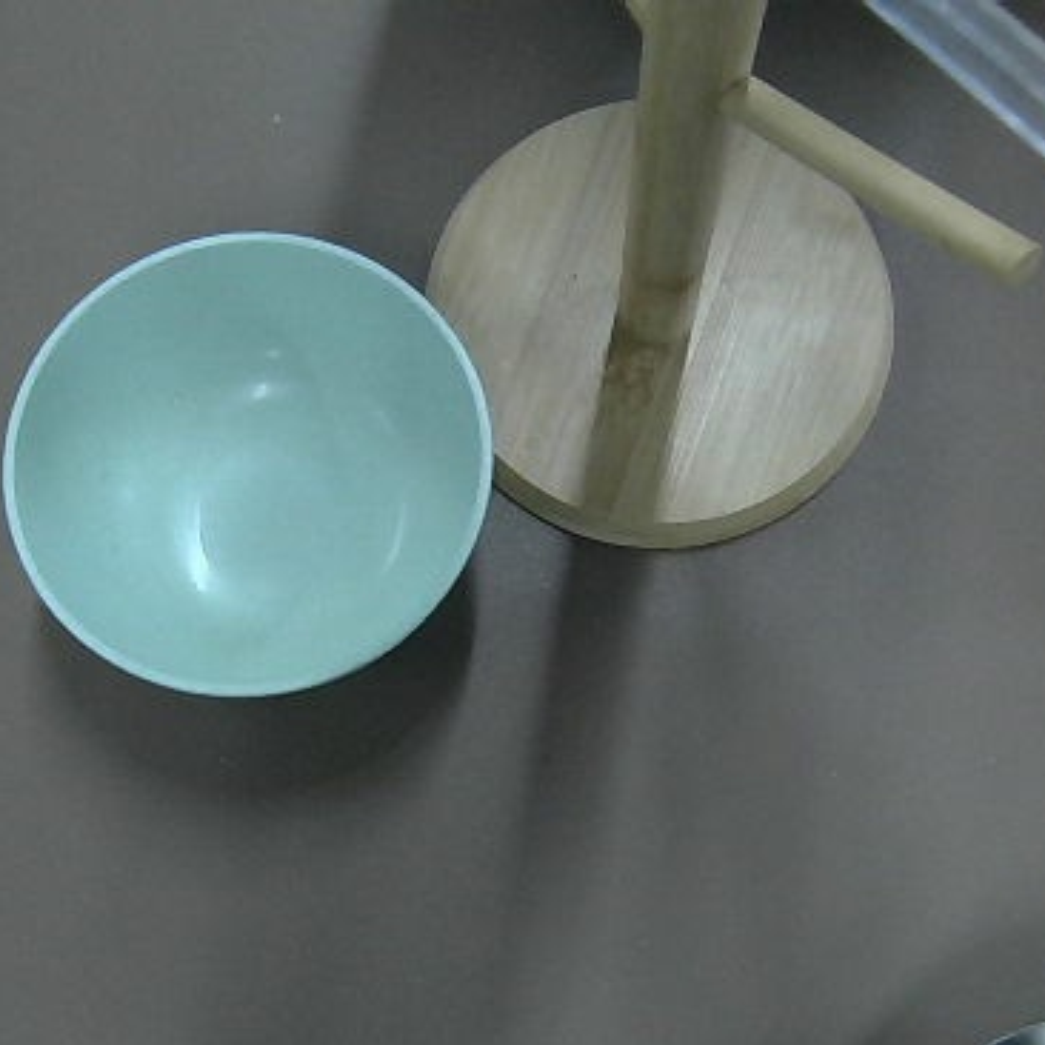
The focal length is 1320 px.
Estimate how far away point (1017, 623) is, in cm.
41.2
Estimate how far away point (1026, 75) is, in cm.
20.0
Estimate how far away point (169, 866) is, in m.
0.400
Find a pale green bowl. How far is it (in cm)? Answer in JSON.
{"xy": [249, 426], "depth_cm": 41.1}
